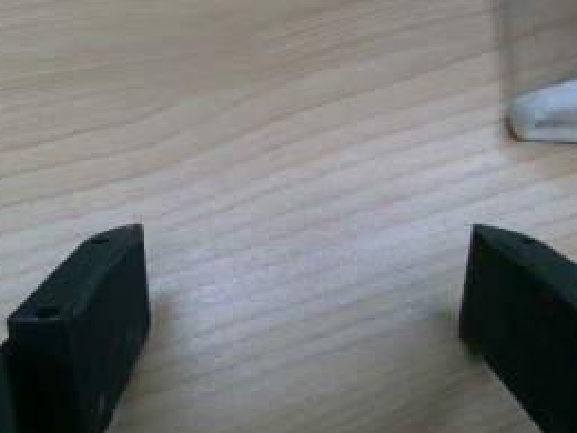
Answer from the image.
Which is farther out, the point at (178, 331) or the point at (429, 101)?
point at (429, 101)
The point at (245, 363) — depth? Measure in millimetres. Digits only.
127
What's the distance from my viewpoint to the point at (533, 334)? Measure in millimetres. Digits only.
86
At what distance from the camera does the point at (171, 63) appear? Measure in millimetres. Digits only.
168
